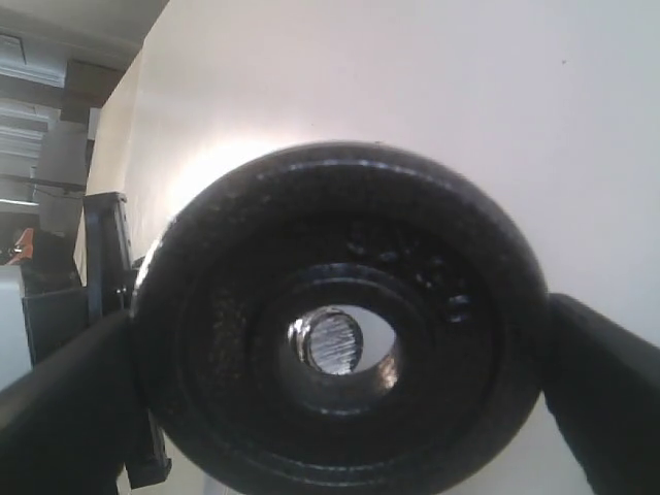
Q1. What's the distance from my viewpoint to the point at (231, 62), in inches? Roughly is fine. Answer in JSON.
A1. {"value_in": 19}

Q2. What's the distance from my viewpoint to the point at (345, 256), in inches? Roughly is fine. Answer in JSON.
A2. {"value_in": 4}

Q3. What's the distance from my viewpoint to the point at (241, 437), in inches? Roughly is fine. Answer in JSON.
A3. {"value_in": 4}

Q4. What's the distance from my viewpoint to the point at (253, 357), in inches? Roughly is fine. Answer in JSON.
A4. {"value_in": 4}

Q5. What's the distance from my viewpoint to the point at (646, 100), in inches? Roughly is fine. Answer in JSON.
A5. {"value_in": 5}

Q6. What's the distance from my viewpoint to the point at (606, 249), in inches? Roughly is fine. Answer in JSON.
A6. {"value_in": 5}

